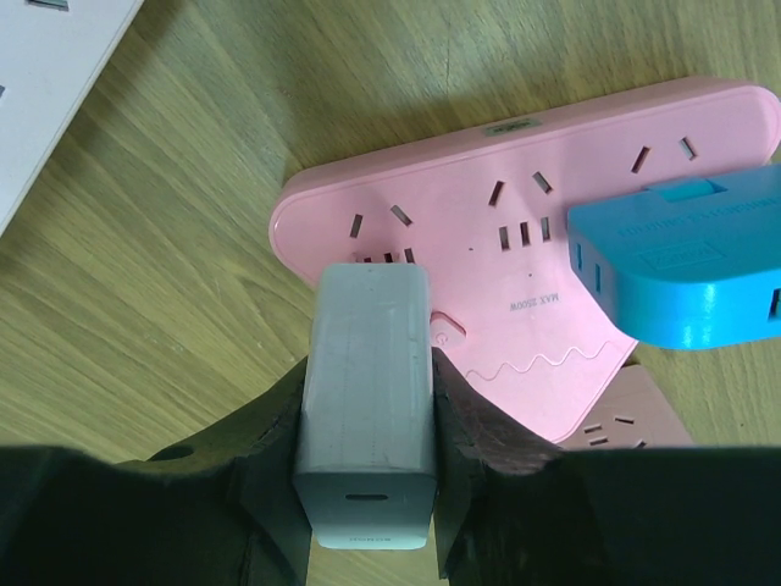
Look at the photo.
1. What's the minimum gripper opening that fits around the white plug block at [364, 479], in centimetres? A rough figure will do. Tell me briefly.
The white plug block at [364, 479] measures 3 cm across.
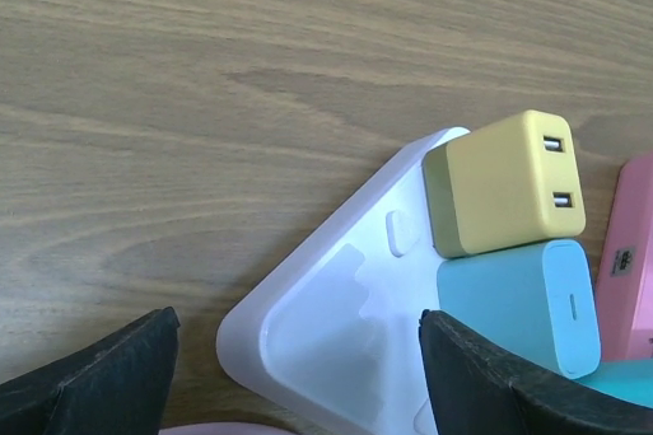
2. What's the minimum gripper opening that fits around the yellow adapter at [502, 182], in centimetres? A rough figure will do. Tell me briefly.
The yellow adapter at [502, 182] measures 5 cm across.
